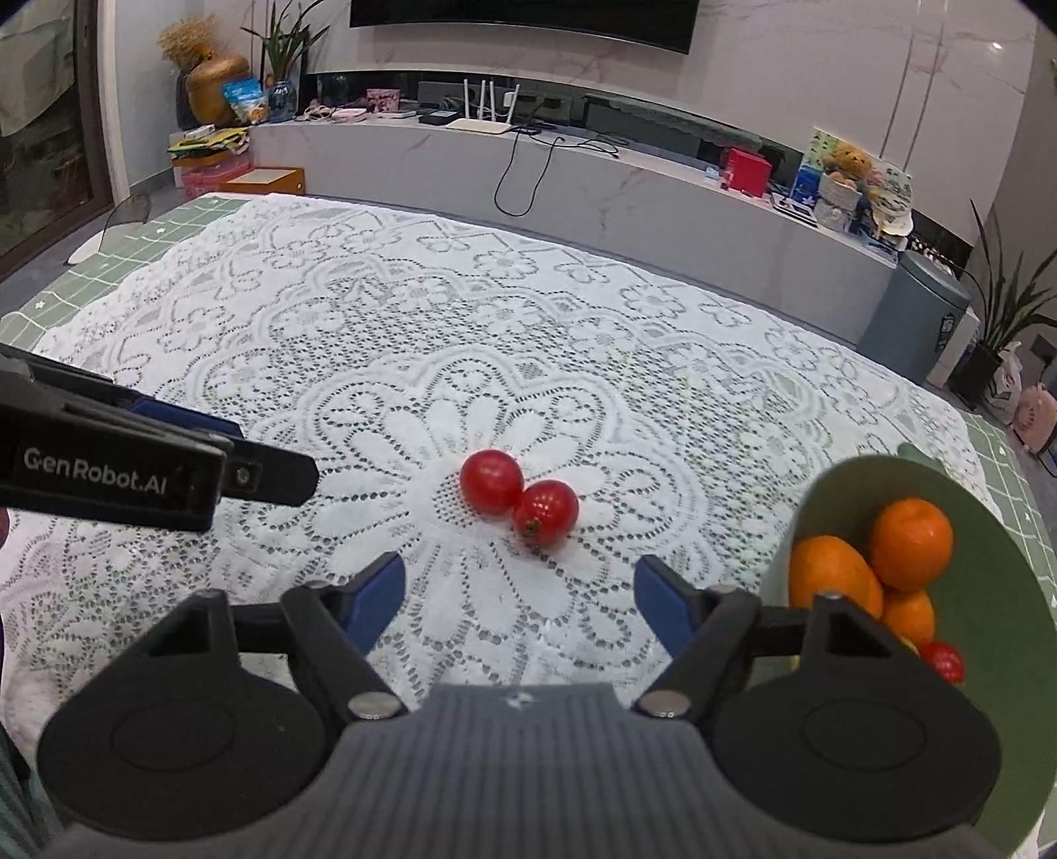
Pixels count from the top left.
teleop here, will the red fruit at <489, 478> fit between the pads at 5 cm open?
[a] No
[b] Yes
[b] Yes
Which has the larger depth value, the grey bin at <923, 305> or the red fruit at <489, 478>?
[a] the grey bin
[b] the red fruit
[a] the grey bin
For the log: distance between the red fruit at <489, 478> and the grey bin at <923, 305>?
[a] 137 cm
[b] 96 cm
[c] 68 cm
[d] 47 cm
[a] 137 cm
